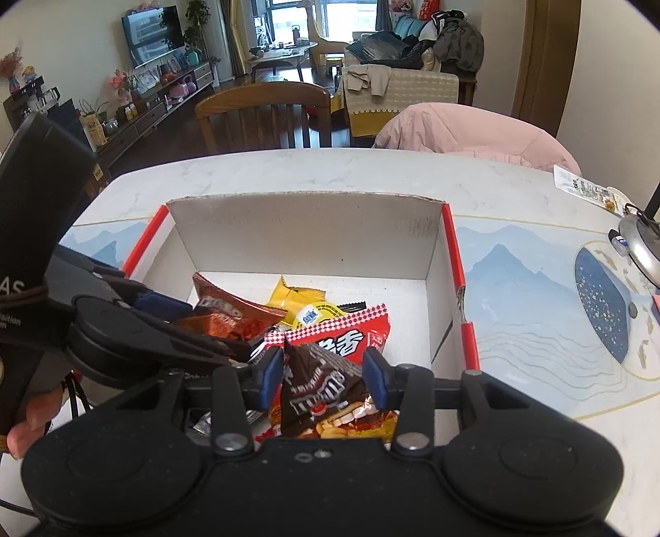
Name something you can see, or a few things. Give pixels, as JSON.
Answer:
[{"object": "dark chocolate packet", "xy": [317, 388]}]

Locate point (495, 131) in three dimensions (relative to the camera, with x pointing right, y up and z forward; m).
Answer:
(0.371, 0.325, 0.540)

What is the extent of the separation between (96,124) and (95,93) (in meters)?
0.592

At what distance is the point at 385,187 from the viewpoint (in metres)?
0.435

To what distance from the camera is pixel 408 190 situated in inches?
16.88

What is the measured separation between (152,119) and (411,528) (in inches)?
136.26

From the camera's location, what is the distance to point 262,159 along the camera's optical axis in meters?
0.518

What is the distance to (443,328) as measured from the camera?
228 millimetres

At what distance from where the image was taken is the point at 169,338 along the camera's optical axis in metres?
0.122

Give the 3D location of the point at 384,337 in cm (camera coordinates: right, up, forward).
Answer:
(4.0, -3.9, 20.6)

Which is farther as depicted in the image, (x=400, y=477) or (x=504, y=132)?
(x=504, y=132)

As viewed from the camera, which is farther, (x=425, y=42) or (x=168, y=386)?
(x=425, y=42)

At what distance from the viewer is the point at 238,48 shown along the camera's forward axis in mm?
3470

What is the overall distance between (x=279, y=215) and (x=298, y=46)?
12.774ft

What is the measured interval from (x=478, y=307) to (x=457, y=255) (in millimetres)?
123

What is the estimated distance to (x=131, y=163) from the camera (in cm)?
225.8

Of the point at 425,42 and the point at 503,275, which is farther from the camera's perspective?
the point at 425,42

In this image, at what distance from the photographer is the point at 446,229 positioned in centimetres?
22.9
